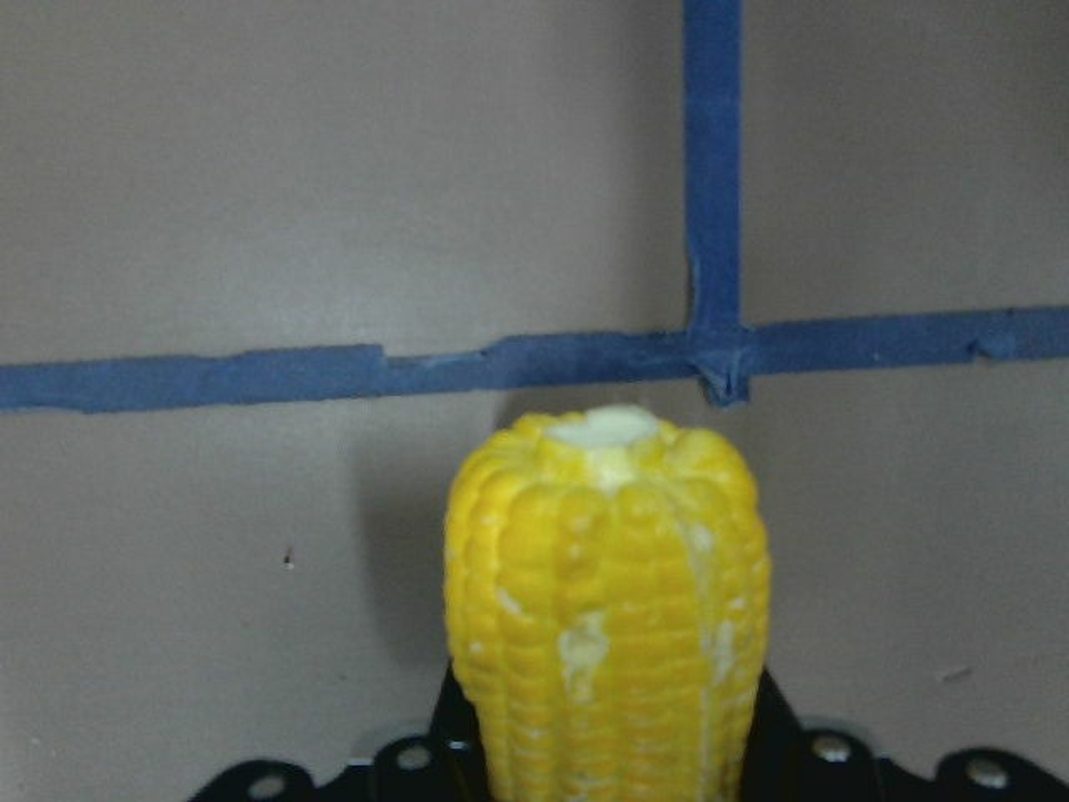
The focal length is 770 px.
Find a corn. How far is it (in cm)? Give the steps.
Location: (607, 560)
Edge pixels: (446, 604), (767, 604)
Size in pixels = 767 − 446 = 321 px
True size ≈ 4.6 cm
Depth = focal length × true size ÷ size in pixels = 770 × 4.6 ÷ 321 = 11.0 cm
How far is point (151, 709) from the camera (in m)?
0.166
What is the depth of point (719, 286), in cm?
14.8
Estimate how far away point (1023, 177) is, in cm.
14.5
